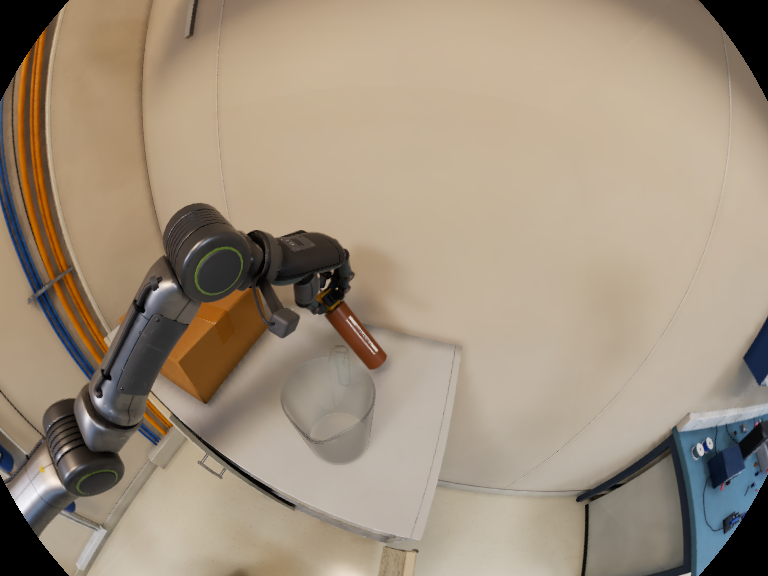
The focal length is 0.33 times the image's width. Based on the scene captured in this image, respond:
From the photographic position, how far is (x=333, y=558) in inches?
29.53

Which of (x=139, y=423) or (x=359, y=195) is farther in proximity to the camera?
(x=359, y=195)

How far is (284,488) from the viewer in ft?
0.938

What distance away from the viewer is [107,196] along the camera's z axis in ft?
1.573

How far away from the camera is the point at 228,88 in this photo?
0.397 meters

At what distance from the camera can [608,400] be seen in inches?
20.01

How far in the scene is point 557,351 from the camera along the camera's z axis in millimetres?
492

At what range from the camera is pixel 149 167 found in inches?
23.90

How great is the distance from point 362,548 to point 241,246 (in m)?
1.481

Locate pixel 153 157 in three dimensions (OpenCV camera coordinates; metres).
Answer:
(-0.834, -0.472, 0.576)

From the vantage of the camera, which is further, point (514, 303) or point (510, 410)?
point (510, 410)

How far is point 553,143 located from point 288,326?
0.449 m

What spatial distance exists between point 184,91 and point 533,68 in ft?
2.784

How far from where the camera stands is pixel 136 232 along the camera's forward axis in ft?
2.114

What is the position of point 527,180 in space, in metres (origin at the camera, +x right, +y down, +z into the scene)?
(0.235, -0.176, 0.351)

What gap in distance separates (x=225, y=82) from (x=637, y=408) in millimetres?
1509

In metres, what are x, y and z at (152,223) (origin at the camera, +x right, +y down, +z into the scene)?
(-0.924, -0.257, 0.709)

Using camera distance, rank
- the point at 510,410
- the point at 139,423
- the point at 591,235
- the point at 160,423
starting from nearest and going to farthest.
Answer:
1. the point at 139,423
2. the point at 591,235
3. the point at 510,410
4. the point at 160,423

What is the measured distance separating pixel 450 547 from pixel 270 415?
4.252 feet

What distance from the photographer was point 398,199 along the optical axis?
1.454 ft

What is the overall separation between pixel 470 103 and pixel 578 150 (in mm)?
193

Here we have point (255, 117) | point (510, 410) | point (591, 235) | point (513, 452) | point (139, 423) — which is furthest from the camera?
point (513, 452)

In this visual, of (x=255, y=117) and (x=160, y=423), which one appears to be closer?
(x=255, y=117)
